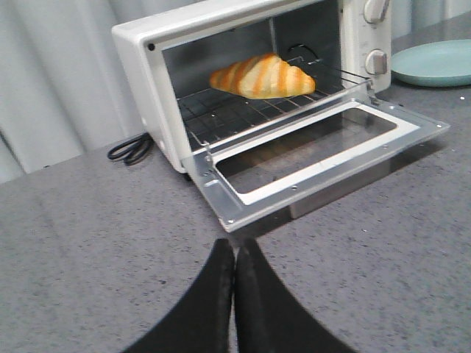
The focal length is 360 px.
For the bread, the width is 5.8 cm.
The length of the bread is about 14.1 cm.
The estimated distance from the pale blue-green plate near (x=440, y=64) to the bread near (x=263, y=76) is 39.4 cm.
